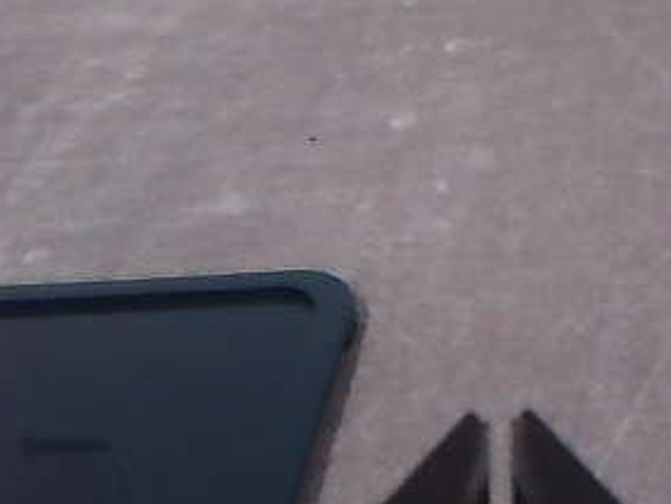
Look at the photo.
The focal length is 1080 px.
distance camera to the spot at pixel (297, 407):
32.8 cm
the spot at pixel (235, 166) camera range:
48.1 cm
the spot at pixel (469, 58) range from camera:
53.7 cm
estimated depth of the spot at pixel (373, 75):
53.8 cm
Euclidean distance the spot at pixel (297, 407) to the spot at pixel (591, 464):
8.8 cm
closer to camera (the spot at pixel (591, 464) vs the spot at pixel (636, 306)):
the spot at pixel (591, 464)
